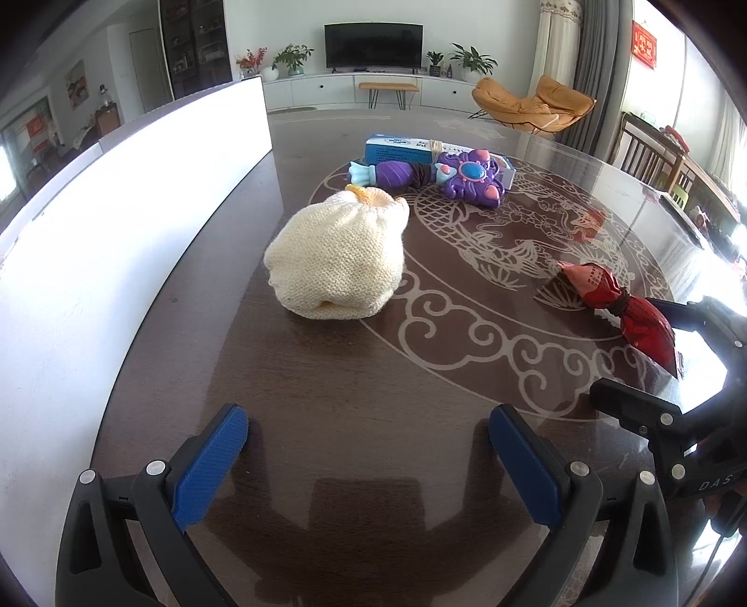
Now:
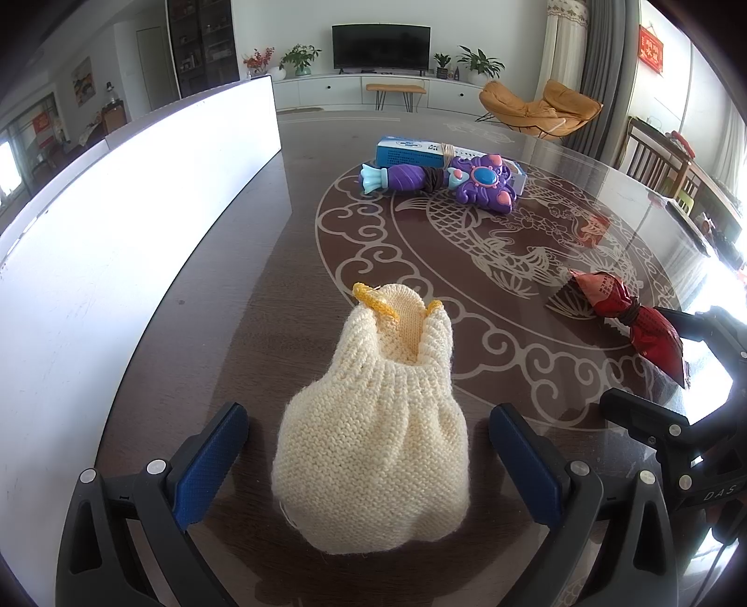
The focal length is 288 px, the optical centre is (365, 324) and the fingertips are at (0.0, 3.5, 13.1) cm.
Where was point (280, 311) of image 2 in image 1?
[269, 306]
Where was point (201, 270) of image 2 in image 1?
[193, 268]
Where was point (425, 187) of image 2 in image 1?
[413, 183]
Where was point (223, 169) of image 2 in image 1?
[215, 169]
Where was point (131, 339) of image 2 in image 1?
[125, 338]
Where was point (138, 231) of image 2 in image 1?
[133, 232]
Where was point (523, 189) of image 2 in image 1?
[512, 183]
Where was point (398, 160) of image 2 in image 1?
[386, 157]
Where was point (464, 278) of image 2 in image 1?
[451, 271]
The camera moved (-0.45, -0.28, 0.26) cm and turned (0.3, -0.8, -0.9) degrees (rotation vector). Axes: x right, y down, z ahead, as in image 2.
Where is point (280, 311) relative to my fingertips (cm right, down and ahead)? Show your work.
In image 1: (269, 306)
Lens distortion: small
With the camera's turn undone = (269, 306) rotated by (-0.3, 0.8, 0.9) degrees = (274, 306)
Disparity in x = 274 - 280 = -6 px, too small to triangulate
Depth ≈ 15.0 cm
Right of the camera ≈ -4.6 cm
Down from the camera ≈ -0.7 cm
Offset = (right, down, depth) - fingertips = (-4.6, -0.7, 15.0) - (0.0, 3.5, 13.1) = (-4.6, -4.2, 1.9) cm
Would the fingertips close on that exact spot? no
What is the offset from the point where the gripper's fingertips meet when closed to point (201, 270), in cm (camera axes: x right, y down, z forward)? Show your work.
In image 1: (193, 268)
Lens distortion: too large to triangulate
Depth ≈ 17.2 cm
Right of the camera ≈ -11.3 cm
Down from the camera ≈ -3.7 cm
Offset = (right, down, depth) - fingertips = (-11.3, -3.7, 17.2) - (0.0, 3.5, 13.1) = (-11.3, -7.2, 4.1) cm
Would the fingertips close on that exact spot? no
